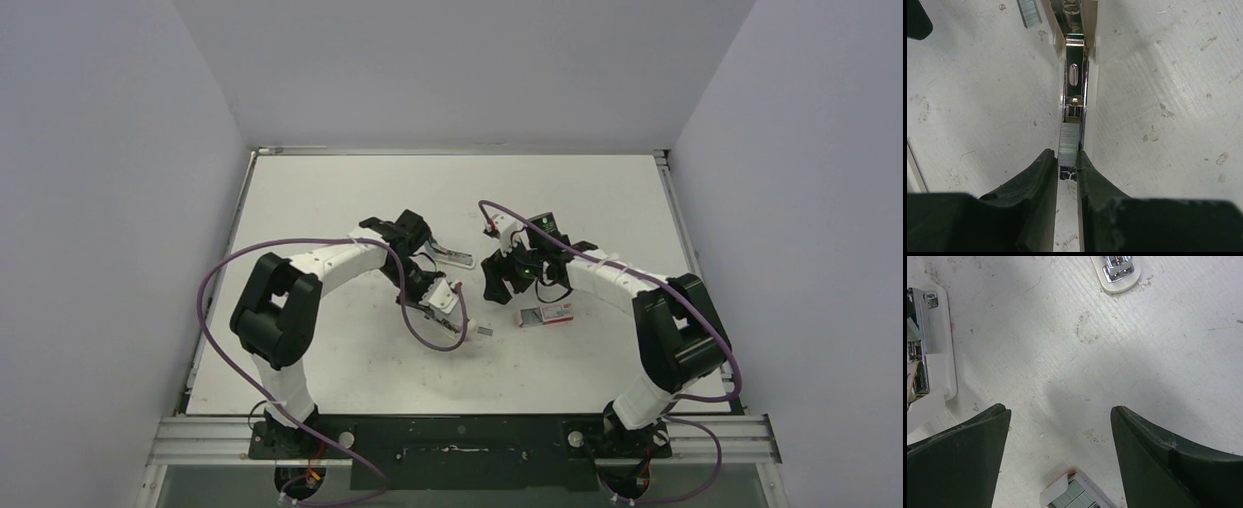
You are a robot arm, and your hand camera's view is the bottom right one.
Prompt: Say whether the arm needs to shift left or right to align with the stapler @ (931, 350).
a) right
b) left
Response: b) left

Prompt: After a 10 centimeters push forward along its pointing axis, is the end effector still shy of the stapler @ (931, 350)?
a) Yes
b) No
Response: b) No

